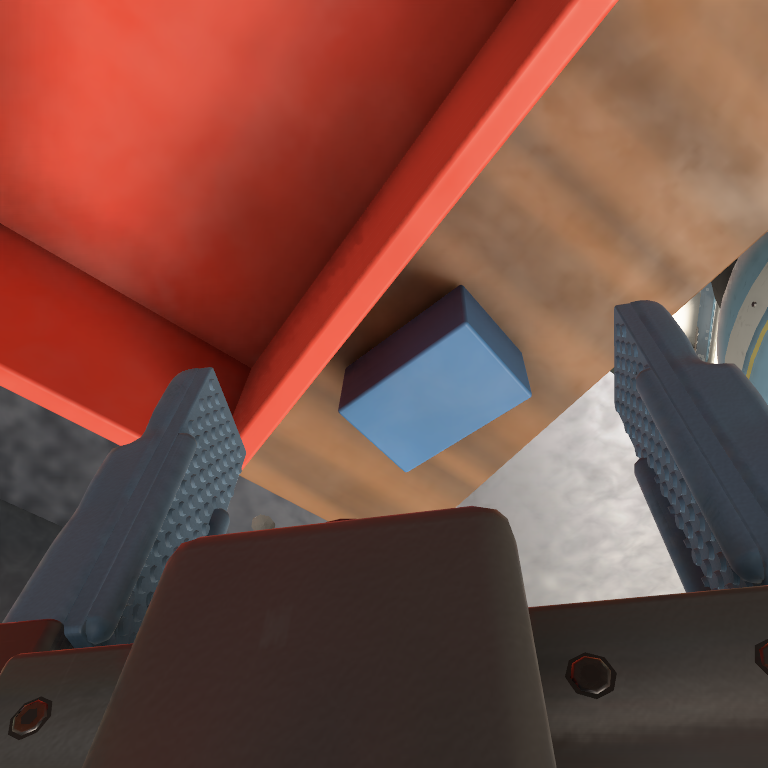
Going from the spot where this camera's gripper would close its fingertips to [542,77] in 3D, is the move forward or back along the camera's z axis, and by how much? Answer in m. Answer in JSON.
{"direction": "forward", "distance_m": 0.030}

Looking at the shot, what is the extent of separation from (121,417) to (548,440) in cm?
123.9

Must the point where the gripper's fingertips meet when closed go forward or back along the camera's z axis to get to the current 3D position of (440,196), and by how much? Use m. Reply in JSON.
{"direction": "forward", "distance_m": 0.051}

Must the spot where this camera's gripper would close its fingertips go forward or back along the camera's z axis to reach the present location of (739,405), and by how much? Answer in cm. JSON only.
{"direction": "back", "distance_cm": 5.2}

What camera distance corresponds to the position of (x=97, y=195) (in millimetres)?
302

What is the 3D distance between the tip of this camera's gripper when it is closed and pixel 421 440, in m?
0.210

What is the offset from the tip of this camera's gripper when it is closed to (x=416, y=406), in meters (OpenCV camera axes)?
(0.010, 0.012, 0.194)

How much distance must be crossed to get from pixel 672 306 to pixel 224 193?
248mm

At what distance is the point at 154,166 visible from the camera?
0.293 meters

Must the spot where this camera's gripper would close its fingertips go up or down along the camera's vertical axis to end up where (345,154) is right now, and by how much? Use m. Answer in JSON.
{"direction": "up", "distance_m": 0.103}

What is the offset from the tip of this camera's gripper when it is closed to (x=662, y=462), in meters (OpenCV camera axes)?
(0.046, 0.015, -0.035)

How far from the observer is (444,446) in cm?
36.7

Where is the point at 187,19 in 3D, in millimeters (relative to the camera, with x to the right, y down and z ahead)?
(-79, -147, 259)

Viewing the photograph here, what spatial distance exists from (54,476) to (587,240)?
5.046ft

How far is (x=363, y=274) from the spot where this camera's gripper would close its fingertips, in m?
0.081

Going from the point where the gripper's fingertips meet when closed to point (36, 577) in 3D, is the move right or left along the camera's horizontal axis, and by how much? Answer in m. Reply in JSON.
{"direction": "left", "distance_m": 0.064}

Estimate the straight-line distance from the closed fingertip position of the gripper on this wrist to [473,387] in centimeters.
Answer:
18.9

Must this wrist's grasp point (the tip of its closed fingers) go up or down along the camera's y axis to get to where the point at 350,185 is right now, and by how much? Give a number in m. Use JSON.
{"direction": "up", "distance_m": 0.091}

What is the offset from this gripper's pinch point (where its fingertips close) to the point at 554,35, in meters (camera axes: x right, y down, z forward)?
(0.041, -0.099, 0.024)

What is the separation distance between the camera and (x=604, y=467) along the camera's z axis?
1.451 m
